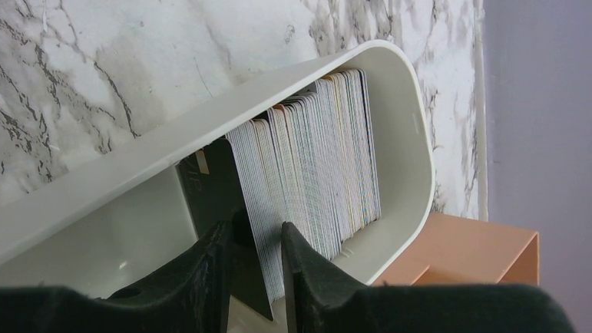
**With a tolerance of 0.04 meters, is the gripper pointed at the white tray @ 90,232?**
no

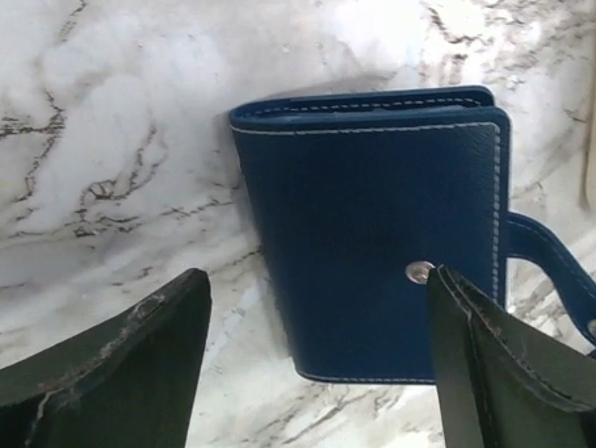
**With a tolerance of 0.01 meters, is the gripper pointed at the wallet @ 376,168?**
no

